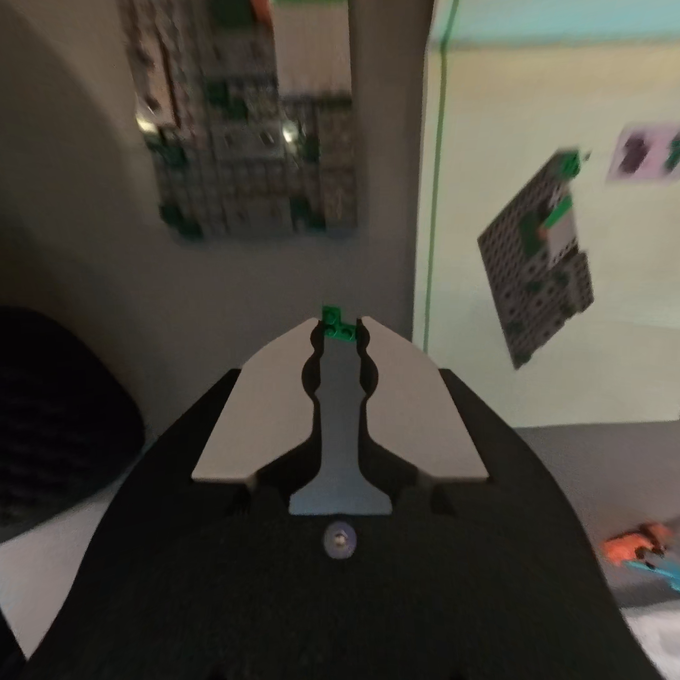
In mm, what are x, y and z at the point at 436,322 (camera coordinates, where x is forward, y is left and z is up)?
(164, -56, 10)

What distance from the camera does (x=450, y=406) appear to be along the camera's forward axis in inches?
3.19

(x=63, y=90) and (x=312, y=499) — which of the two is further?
(x=312, y=499)

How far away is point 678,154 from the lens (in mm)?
140

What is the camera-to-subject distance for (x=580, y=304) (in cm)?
16.2

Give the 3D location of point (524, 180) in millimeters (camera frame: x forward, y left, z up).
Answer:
(142, -92, 79)

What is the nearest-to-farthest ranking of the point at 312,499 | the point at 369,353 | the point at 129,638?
1. the point at 129,638
2. the point at 369,353
3. the point at 312,499

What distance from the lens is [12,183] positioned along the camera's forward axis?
14.2cm

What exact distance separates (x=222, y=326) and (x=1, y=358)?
0.11m

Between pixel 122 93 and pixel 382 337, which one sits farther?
pixel 122 93

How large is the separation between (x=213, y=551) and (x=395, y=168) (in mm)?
162

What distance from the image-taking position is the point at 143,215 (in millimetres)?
147

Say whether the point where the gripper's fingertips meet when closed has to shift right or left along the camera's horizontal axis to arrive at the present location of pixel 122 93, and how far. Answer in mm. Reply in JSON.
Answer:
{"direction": "left", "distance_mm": 100}

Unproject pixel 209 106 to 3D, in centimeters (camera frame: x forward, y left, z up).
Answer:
(13.0, 6.0, 10.7)

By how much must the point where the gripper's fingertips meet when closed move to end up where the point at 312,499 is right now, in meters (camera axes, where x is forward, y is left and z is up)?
(0.060, 0.020, -0.123)

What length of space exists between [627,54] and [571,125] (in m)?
0.03

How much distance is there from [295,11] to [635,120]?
0.16 m

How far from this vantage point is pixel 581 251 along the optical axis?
15.3 centimetres

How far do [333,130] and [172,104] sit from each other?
7.4cm

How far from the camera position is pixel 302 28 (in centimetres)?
12.1

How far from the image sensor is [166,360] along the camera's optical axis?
171mm

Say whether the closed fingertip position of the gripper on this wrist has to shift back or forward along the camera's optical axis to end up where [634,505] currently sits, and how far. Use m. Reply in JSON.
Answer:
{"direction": "forward", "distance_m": 0.066}

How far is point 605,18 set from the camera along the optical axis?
119 millimetres

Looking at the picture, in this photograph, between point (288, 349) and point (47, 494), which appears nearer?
point (288, 349)

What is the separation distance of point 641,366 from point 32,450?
0.36 m

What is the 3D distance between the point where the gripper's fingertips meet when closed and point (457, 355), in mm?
77

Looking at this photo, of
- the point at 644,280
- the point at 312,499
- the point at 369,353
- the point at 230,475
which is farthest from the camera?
the point at 312,499
